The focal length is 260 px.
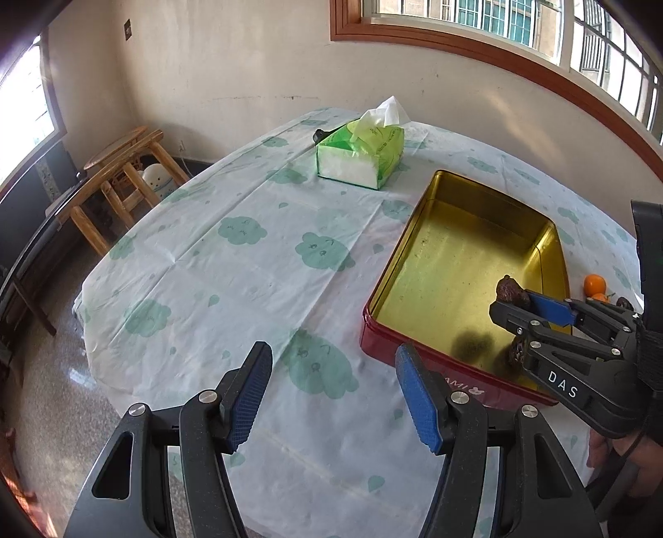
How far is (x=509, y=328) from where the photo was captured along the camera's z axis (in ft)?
0.483

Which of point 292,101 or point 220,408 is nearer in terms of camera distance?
point 220,408

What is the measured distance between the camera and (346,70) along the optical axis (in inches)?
25.88

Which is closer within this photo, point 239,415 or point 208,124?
point 239,415

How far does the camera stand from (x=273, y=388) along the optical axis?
179 mm

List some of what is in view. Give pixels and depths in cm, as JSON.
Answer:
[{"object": "held fruit", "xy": [511, 289], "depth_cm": 16.0}, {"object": "green tissue box", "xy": [359, 155], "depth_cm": 30.1}, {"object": "tray", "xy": [456, 265], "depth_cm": 24.7}]

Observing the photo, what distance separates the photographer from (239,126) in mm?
1075

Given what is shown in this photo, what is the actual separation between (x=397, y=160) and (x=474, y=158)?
0.211 m

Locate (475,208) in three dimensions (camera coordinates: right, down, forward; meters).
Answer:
(0.186, -0.093, 0.285)

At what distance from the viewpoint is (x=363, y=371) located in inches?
7.34

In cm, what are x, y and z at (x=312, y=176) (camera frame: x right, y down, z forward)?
(-3.0, -15.4, 35.4)

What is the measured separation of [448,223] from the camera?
285 millimetres

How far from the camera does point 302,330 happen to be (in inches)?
8.19

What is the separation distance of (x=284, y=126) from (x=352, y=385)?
560 mm

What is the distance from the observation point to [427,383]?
0.083 metres

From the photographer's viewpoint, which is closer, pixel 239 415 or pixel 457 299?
pixel 239 415

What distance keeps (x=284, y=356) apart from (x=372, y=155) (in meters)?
0.259

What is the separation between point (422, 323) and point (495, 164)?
0.428m
